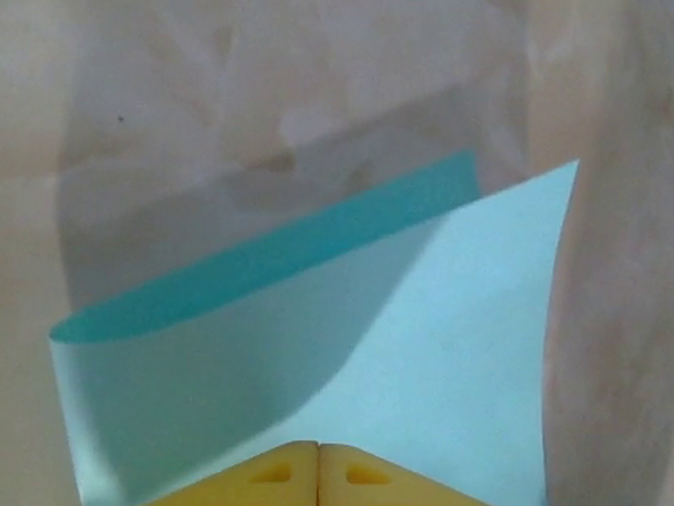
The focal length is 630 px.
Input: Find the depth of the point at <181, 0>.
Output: 9.2 centimeters
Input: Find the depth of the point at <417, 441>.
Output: 11.7 centimeters
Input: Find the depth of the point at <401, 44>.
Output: 12.2 centimeters
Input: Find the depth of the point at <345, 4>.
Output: 11.2 centimeters
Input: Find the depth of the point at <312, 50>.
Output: 10.8 centimeters
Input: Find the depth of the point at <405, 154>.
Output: 12.4 centimeters
